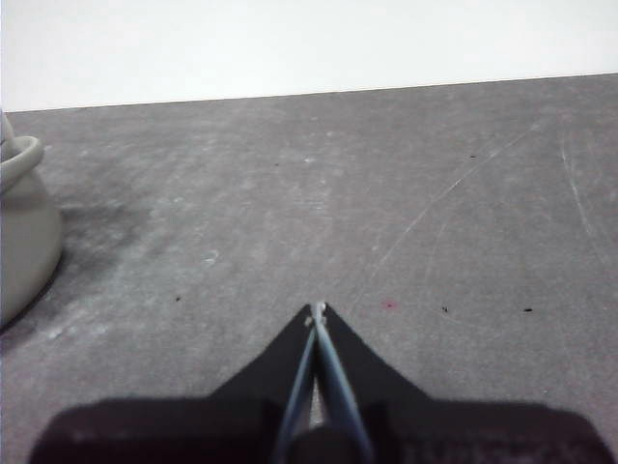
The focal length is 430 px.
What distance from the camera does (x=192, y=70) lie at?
30.06 inches

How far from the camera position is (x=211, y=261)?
367 mm

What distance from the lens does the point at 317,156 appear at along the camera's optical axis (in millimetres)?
531

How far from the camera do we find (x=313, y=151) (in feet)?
1.784

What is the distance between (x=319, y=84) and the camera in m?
0.750

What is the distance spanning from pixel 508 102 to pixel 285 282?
464 millimetres

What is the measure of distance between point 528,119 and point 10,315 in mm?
584

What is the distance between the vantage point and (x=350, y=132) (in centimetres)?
58.3

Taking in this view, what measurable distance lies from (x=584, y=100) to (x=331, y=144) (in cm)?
35.7

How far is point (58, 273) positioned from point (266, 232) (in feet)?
0.589

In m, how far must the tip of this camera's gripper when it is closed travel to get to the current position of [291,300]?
0.187

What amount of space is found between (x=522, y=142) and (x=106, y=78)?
703 millimetres

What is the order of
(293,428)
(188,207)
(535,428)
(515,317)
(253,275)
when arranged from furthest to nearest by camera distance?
(188,207), (253,275), (515,317), (293,428), (535,428)

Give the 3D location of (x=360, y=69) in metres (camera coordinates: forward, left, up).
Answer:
(0.727, -0.073, 0.269)

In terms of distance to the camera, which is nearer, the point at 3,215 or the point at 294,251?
the point at 3,215

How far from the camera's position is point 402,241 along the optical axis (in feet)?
1.197

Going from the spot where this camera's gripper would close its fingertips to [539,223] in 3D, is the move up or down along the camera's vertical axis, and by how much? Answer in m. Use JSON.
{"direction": "up", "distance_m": 0.032}

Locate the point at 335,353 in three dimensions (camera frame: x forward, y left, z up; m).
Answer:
(0.097, -0.004, -0.027)

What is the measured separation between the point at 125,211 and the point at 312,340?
0.405m

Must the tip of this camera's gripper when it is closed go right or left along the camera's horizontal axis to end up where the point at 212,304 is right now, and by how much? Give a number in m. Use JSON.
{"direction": "left", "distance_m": 0.077}

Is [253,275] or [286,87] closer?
[253,275]

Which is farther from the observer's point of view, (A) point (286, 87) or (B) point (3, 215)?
(A) point (286, 87)

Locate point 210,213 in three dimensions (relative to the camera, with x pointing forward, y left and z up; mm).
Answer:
(437, 107, 18)

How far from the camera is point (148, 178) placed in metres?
0.524

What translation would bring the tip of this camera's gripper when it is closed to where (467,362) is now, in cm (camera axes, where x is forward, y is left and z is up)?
(12.4, -8.9, -5.2)

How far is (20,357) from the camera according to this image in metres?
0.296

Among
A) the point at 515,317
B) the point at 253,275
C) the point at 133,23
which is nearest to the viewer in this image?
the point at 515,317
